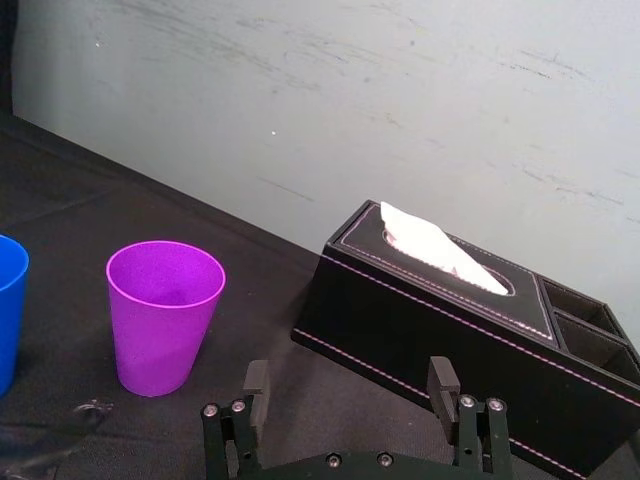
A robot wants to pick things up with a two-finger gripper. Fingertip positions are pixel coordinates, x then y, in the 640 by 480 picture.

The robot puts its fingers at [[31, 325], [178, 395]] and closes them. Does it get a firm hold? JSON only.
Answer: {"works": false, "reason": "slips"}

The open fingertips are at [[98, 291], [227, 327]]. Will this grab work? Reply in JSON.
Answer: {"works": true}

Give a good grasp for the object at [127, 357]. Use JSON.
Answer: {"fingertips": [[83, 302], [234, 315]]}

